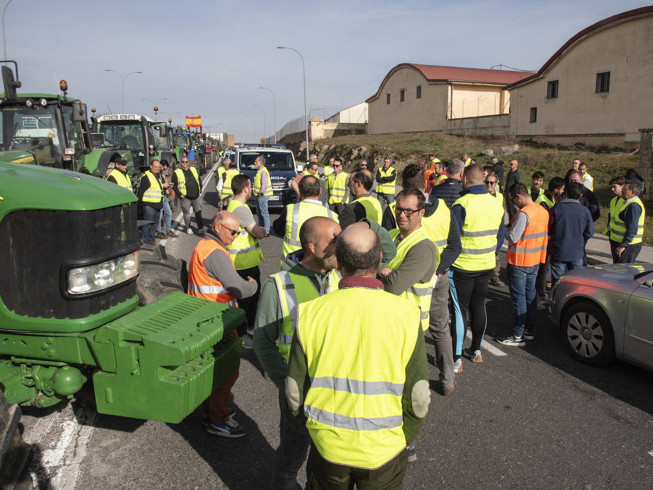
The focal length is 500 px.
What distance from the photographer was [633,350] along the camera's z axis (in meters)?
4.75

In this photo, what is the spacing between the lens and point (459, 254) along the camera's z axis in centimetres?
460

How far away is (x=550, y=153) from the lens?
24904mm

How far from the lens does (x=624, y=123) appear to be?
25.1 meters

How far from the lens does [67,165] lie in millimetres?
8945

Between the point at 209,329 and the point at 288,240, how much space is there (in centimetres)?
196

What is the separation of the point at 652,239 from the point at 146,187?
37.8 ft

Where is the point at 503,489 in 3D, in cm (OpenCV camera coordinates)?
(117, 161, 329)

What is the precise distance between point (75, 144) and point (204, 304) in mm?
7353

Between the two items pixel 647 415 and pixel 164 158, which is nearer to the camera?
pixel 647 415

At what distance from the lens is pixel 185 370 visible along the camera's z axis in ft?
10.0

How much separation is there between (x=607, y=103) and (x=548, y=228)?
78.8ft

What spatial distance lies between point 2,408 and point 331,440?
75.8 inches

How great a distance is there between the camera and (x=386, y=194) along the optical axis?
40.6 feet

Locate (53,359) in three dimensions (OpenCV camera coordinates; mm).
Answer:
(-1739, 732, 3181)

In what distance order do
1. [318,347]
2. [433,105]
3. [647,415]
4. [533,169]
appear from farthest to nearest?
[433,105] > [533,169] > [647,415] > [318,347]

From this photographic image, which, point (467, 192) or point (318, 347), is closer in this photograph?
point (318, 347)

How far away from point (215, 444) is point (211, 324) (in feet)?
3.54

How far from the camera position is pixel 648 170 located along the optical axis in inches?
683

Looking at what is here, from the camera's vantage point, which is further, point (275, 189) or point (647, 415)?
point (275, 189)

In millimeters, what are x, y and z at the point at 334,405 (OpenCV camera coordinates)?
(33, 657, 2045)

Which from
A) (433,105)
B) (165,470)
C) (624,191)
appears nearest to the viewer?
(165,470)

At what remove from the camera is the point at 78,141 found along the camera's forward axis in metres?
9.62
